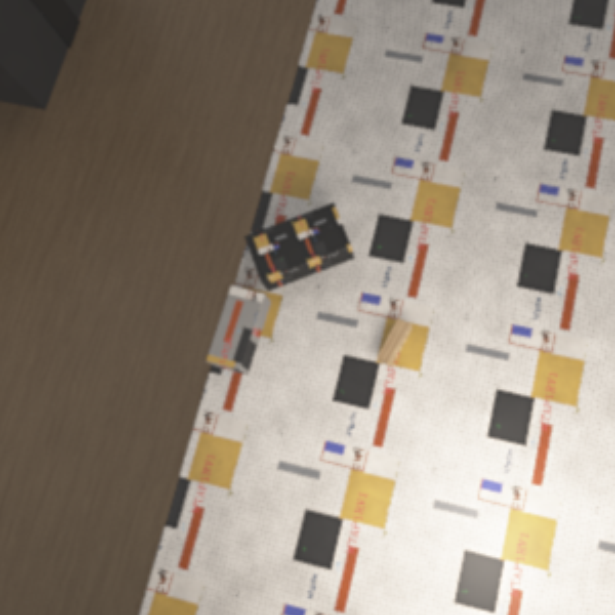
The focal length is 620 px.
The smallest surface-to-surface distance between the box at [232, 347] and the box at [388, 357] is 21.1 cm.
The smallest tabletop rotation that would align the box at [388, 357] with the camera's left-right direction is 60 degrees.
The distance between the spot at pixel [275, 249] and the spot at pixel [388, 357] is 26.8 cm.
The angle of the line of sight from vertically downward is 17 degrees.
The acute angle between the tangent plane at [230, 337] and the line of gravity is 90 degrees.
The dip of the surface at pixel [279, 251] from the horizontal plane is 0 degrees.
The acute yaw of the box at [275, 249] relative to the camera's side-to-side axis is 20 degrees.
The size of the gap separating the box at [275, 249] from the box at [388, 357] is 14.1 cm.
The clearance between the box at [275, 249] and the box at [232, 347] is 1.7 cm.
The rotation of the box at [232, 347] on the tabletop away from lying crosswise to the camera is 73 degrees.
